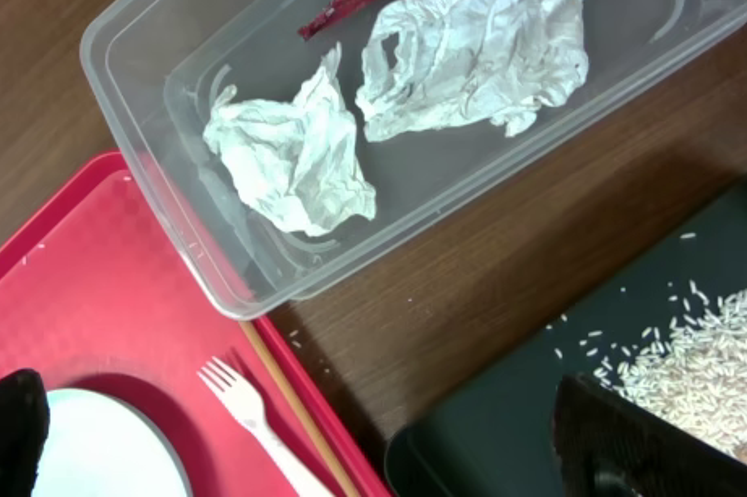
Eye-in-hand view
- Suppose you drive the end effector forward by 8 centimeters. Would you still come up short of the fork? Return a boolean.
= true
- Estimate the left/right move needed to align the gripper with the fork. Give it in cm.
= left 4.7
